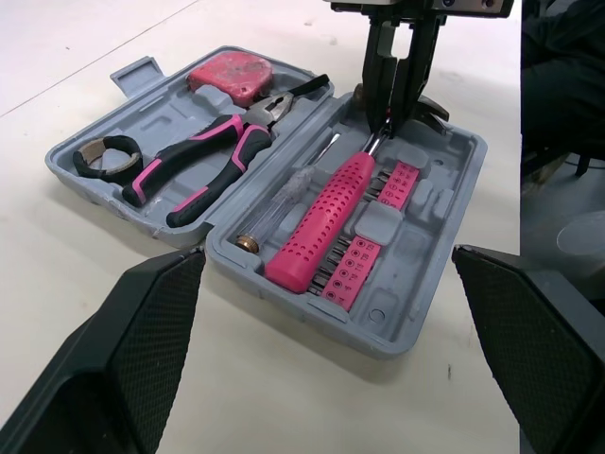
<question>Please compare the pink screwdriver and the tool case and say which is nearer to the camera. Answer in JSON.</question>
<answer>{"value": "pink screwdriver"}</answer>
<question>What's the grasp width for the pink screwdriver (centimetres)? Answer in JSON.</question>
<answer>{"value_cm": 2.2}</answer>
